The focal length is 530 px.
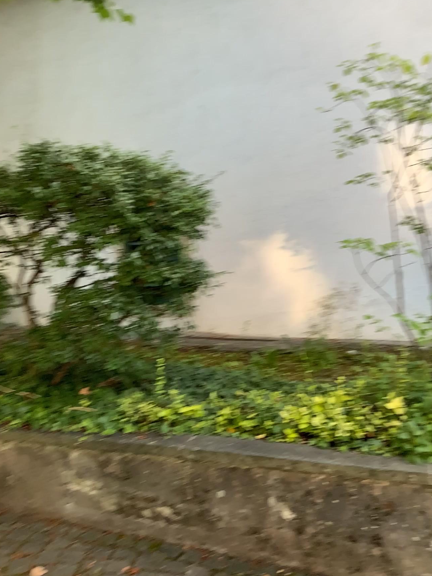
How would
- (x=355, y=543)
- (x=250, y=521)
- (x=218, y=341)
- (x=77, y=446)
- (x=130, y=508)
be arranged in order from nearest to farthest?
1. (x=355, y=543)
2. (x=250, y=521)
3. (x=130, y=508)
4. (x=77, y=446)
5. (x=218, y=341)

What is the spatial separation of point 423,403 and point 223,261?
1.33 metres

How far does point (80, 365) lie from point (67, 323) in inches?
12.0

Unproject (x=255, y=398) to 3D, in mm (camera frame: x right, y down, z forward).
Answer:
(204, 568, 2752)

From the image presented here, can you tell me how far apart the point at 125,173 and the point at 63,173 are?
0.41 m

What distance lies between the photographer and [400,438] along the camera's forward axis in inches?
86.9

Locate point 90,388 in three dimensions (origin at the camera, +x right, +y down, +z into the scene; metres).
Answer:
(-0.74, 0.60, 3.18)

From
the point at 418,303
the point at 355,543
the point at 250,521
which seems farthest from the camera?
the point at 418,303

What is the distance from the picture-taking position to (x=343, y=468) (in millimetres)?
2197

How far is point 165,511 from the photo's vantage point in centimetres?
255

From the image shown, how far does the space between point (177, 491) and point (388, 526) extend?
0.95 meters

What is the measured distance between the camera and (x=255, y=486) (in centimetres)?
237

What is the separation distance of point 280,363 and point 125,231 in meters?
1.49

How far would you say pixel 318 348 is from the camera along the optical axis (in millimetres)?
4085

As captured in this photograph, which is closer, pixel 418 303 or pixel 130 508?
pixel 130 508

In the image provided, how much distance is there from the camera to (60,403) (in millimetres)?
2951

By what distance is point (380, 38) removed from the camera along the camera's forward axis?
2.97 m

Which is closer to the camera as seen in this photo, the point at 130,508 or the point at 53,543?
the point at 53,543

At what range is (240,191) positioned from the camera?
3650 millimetres

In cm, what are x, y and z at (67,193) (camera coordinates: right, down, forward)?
(-78, -50, 278)

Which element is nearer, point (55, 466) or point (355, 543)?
point (355, 543)

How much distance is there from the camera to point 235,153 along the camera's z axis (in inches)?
143

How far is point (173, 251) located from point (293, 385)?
3.21ft
